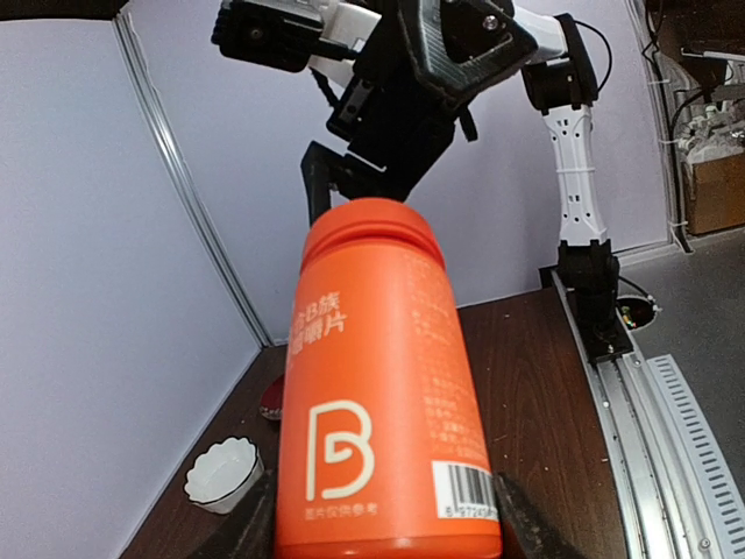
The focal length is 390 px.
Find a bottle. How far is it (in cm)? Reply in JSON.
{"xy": [387, 472], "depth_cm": 6.7}
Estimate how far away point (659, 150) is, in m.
0.60
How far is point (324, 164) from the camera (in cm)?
21.1
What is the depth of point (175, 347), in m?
0.73
